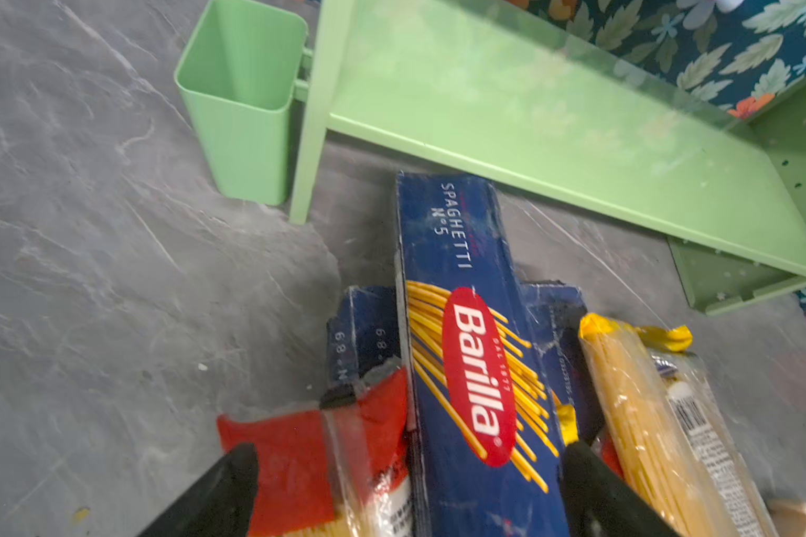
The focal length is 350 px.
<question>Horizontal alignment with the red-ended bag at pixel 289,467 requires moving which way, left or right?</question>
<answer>Left.</answer>
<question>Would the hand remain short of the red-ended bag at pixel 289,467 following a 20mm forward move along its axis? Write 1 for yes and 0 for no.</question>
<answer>1</answer>
